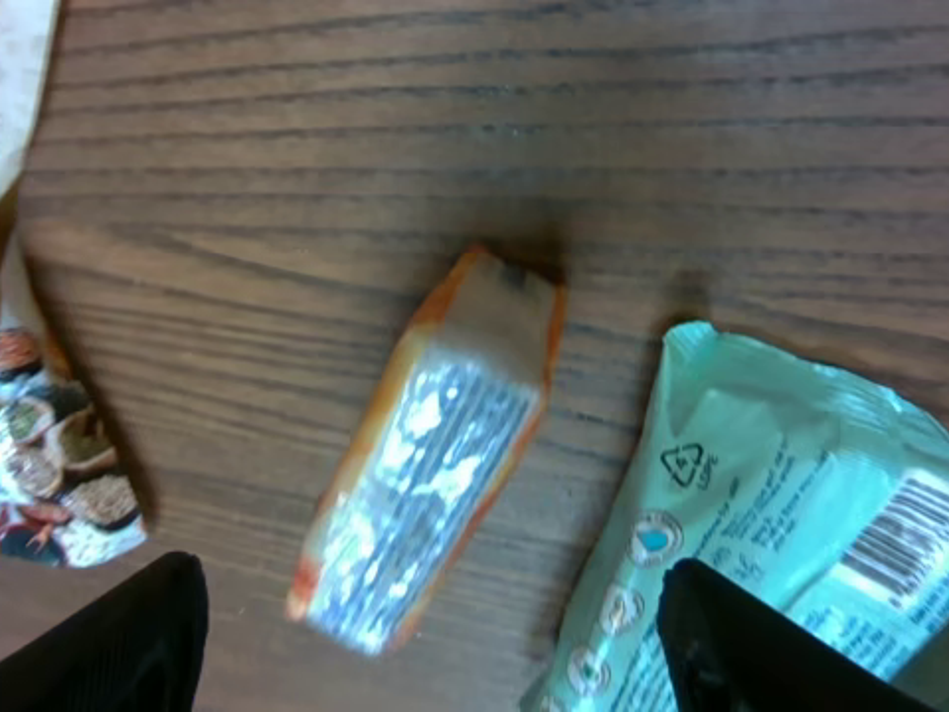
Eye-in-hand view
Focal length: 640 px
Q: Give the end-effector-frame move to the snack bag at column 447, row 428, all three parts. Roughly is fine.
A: 0 cm to the right, 2 cm up, 2 cm forward
